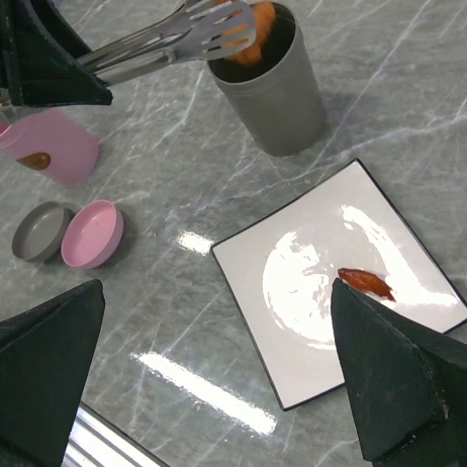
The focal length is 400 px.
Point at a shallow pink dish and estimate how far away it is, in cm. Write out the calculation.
Pixel: (94, 232)
Edges: (73, 266), (113, 205)
Apparent size = sqrt((113 - 73)^2 + (266 - 205)^2) = 73 px
Real size: about 11.0 cm
Distance from the camera = focal length * real size / apparent size = 400 * 11.0 / 73 = 60.3 cm
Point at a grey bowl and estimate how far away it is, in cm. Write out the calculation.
Pixel: (37, 237)
Edges: (27, 260), (56, 203)
Apparent size = sqrt((56 - 27)^2 + (260 - 203)^2) = 64 px
Real size: about 10.7 cm
Distance from the camera = focal length * real size / apparent size = 400 * 10.7 / 64 = 66.9 cm
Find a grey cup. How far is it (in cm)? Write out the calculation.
Pixel: (274, 95)
Edges: (236, 113), (310, 63)
Apparent size = sqrt((310 - 236)^2 + (113 - 63)^2) = 89 px
Real size: about 9.7 cm
Distance from the camera = focal length * real size / apparent size = 400 * 9.7 / 89 = 43.6 cm
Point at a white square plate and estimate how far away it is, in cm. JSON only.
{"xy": [280, 265], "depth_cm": 48.0}
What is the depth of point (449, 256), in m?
0.422
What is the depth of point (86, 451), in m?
0.524
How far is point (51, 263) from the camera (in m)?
0.654
